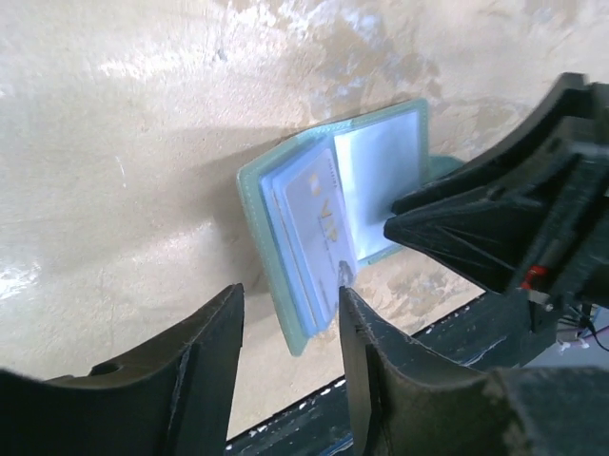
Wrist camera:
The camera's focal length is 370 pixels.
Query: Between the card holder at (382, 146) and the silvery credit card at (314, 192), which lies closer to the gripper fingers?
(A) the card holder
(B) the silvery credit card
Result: (B)
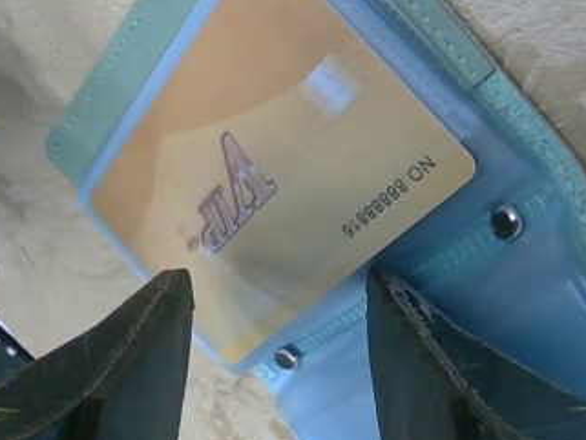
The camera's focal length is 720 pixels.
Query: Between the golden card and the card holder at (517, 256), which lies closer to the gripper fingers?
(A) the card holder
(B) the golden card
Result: (B)
